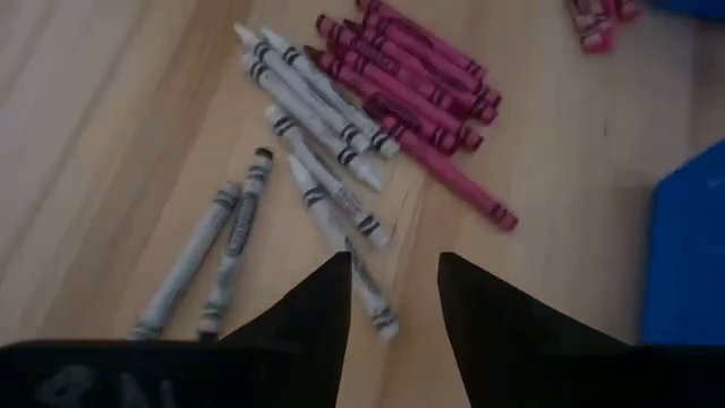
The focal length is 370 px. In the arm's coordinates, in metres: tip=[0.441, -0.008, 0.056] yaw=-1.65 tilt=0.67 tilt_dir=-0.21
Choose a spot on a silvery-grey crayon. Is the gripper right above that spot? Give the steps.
Silvery-grey crayon: at (150, 326)
Going straight down, the gripper lands at: (377, 288)
Gap right in the image ≈ -0.090 m
Gap up in the image ≈ -0.016 m
Image right, in the arm's axes = (cos(yaw), sin(yaw)) = (cos(-1.65), sin(-1.65)) = (-0.079, -0.997)
Image up, in the arm's axes = (-sin(yaw), cos(yaw)) = (0.997, -0.079)
Move = gap right · image right + gap up · image up = -0.090 · (-0.079, -0.997) + (-0.016) · (0.997, -0.079) = (-0.009, 0.091) m
Goal = tip + move = (0.441, -0.008) + (-0.009, 0.091) = (0.432, 0.083) m
Length of the move = √((-0.009)² + 0.091²) = 0.091 m
Lined up (within 0.02 m)? 0.091 ≥ 0.02, so no
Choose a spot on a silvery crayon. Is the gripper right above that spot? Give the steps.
Silvery crayon: at (381, 315)
Going straight down, the gripper lands at: (377, 288)
Gap right in the image ≈ 0.002 m
Gap up in the image ≈ -0.011 m
Image right, in the arm's axes = (cos(yaw), sin(yaw)) = (cos(-1.65), sin(-1.65)) = (-0.079, -0.997)
Image up, in the arm's axes = (-sin(yaw), cos(yaw)) = (0.997, -0.079)
Move = gap right · image right + gap up · image up = 0.002 · (-0.079, -0.997) + (-0.011) · (0.997, -0.079) = (-0.011, -0.001) m
Goal = tip + move = (0.441, -0.008) + (-0.011, -0.001) = (0.430, -0.009) m
Length of the move = √((-0.011)² + (-0.001)²) = 0.011 m
Lined up (within 0.02 m)? 0.011 < 0.02, so yes
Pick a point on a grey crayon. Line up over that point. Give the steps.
Grey crayon: at (263, 75)
Going straight down, the gripper lands at: (377, 288)
Gap right in the image ≈ -0.055 m
Gap up in the image ≈ 0.099 m
Image right, in the arm's axes = (cos(yaw), sin(yaw)) = (cos(-1.65), sin(-1.65)) = (-0.079, -0.997)
Image up, in the arm's axes = (-sin(yaw), cos(yaw)) = (0.997, -0.079)
Move = gap right · image right + gap up · image up = -0.055 · (-0.079, -0.997) + 0.099 · (0.997, -0.079) = (0.103, 0.047) m
Goal = tip + move = (0.441, -0.008) + (0.103, 0.047) = (0.544, 0.039) m
Length of the move = √(0.103² + 0.047²) = 0.113 m
Already lined up (within 0.02 m)? 0.113 ≥ 0.02, so no
